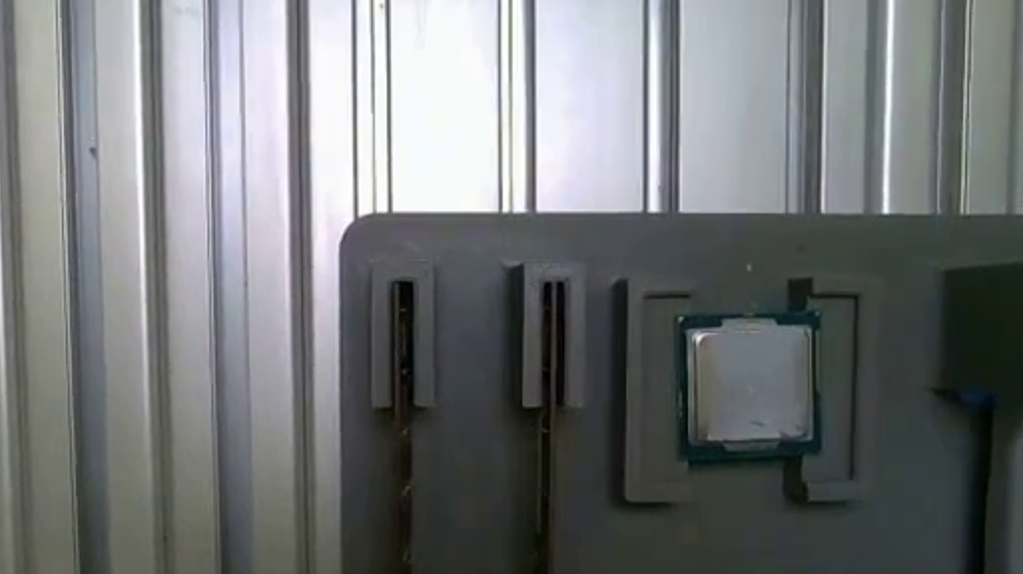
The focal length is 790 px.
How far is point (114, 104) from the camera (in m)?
0.212
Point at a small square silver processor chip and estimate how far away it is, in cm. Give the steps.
Pixel: (746, 363)
Endpoints: (747, 317), (752, 451)
Size in the image = √((752 − 747)² + (451 − 317)²) = 134 px
Real size ≈ 3.4 cm
Distance from the camera = focal length × real size ÷ size in the image = 790 × 3.4 ÷ 134 = 20.0 cm
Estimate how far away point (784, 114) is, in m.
0.211
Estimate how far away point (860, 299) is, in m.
0.198
